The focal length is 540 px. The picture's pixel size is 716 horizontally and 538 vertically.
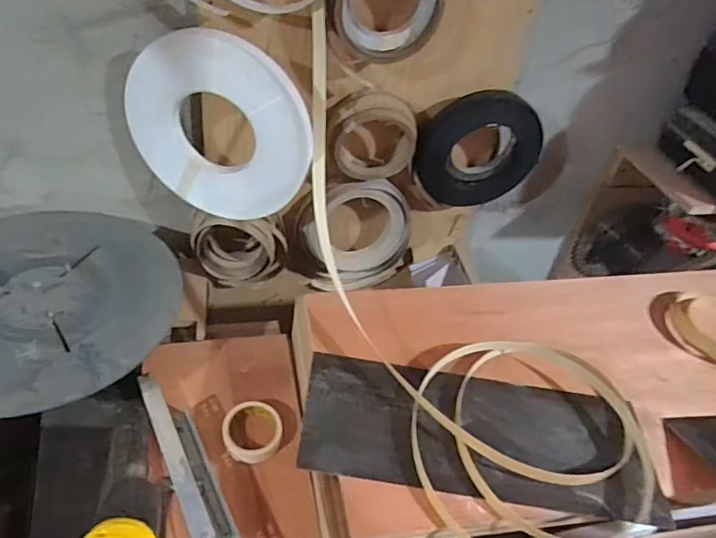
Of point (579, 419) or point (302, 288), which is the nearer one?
point (579, 419)

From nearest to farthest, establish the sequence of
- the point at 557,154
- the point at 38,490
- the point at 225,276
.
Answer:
the point at 38,490, the point at 225,276, the point at 557,154

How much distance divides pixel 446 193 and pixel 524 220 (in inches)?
11.76

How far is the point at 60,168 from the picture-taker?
1058 mm

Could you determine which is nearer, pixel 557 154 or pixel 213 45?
pixel 213 45

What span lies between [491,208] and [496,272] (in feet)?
0.70

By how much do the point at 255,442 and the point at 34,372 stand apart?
0.36m

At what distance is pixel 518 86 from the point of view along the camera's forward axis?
107.2 centimetres

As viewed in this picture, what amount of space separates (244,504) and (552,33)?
3.195 ft

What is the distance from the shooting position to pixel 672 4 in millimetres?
1087

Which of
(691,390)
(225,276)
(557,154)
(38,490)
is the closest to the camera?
(38,490)

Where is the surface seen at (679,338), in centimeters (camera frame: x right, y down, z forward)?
(56.6, 11.9, 101.5)

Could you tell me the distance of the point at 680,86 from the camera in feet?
3.76

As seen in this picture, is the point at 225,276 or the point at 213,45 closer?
the point at 213,45

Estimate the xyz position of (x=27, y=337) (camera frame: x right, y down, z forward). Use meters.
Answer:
(-0.534, 0.111, 0.835)

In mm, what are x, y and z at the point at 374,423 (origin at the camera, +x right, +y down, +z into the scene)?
(22, 216, 780)

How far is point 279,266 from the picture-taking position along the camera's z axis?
48.37 inches

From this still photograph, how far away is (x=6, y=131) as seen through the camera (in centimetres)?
100.3

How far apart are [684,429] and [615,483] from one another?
0.16 meters

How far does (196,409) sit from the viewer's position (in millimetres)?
911

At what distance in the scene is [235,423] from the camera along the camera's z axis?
0.89 m

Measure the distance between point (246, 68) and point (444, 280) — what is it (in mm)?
725

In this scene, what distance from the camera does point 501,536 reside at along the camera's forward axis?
2.347 ft
